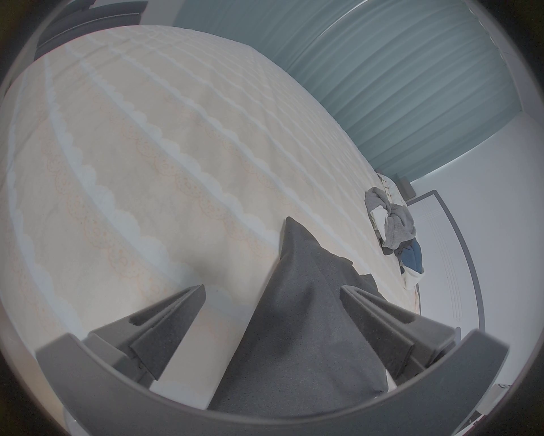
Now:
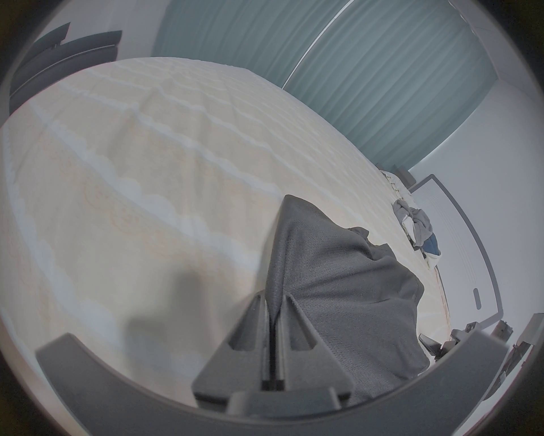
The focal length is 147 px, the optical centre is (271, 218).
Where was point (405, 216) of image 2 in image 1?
[379, 207]
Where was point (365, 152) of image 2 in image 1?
[365, 153]
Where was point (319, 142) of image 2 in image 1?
[258, 88]
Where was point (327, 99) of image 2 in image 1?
[332, 88]
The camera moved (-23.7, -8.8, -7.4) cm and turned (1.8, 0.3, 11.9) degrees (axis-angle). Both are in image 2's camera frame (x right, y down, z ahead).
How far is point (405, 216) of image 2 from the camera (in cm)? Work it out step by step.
In image 1: (379, 207)
Lens distortion: too large to triangulate
Estimated depth: about 48.7 cm
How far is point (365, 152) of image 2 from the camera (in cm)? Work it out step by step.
In image 1: (365, 153)
Lens distortion: too large to triangulate
Estimated depth: about 139.4 cm
